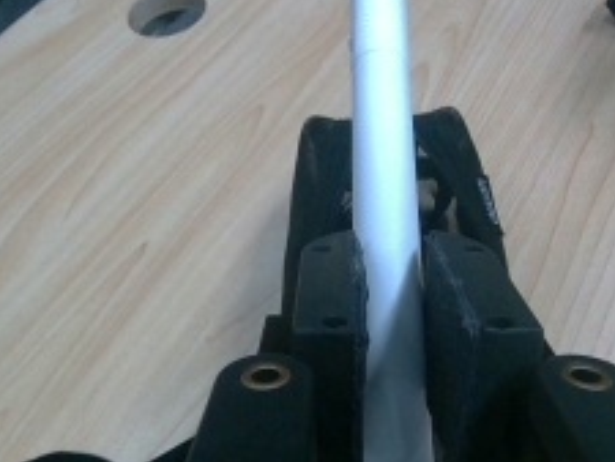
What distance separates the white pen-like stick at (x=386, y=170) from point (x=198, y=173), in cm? 19.9cm
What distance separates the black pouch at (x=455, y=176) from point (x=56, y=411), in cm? 18.3cm
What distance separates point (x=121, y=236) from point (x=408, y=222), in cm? 20.5cm
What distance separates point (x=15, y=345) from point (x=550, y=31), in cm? 31.8cm
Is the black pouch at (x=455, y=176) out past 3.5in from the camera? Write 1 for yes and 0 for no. 1
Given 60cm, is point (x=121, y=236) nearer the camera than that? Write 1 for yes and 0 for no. 1
